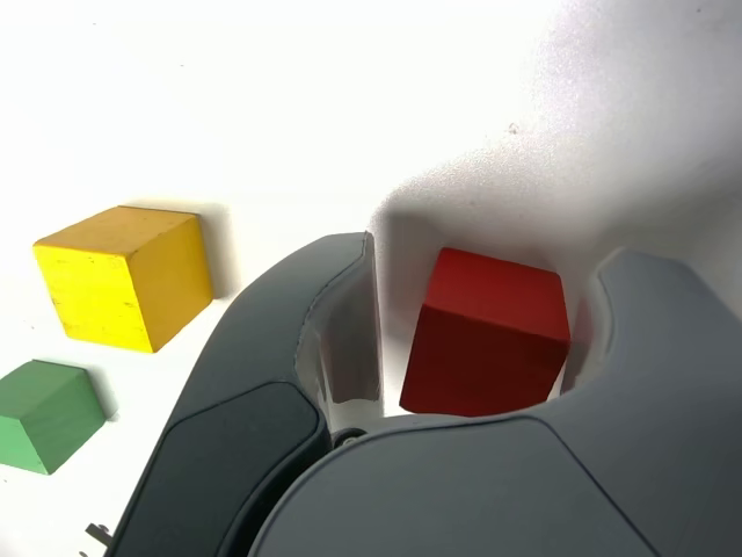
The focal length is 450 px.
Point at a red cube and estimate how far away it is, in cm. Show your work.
Location: (487, 331)
Edges: (417, 327), (565, 360)
Span in pixels = √((565 - 417)² + (360 - 327)²) = 152 px
Actual span ≈ 3.8 cm
Distance from the camera = focal length × actual span / span in pixels = 450 × 3.8 / 152 = 11.2 cm
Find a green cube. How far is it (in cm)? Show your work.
Location: (46, 413)
Edges: (53, 363), (53, 471)
Span in pixels = 471 - 363 = 108 px
Actual span ≈ 5.7 cm
Distance from the camera = focal length × actual span / span in pixels = 450 × 5.7 / 108 = 23.8 cm
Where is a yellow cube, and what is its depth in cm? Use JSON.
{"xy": [122, 277], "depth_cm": 15.0}
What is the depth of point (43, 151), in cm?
18.6
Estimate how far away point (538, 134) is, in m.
0.13
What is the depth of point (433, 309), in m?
0.12
